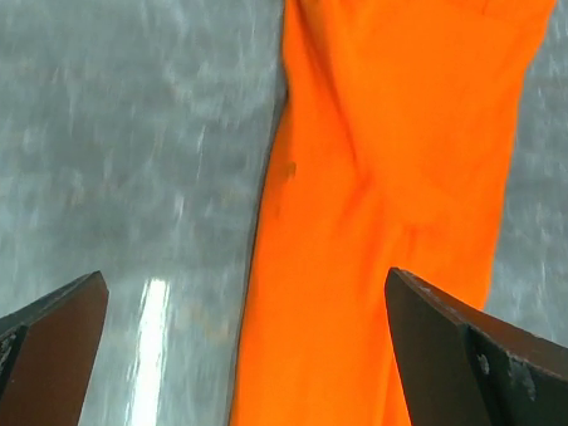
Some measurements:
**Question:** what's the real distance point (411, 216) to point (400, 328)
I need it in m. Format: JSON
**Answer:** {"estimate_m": 0.213}

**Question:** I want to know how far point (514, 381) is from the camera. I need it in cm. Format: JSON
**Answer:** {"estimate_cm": 7.9}

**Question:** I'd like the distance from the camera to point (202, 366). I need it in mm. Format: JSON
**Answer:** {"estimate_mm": 290}

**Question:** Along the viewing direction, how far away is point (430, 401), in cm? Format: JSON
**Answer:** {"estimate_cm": 11.5}

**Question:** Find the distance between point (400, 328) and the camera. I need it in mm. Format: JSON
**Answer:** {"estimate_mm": 137}

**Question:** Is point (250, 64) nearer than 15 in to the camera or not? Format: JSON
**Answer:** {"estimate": true}

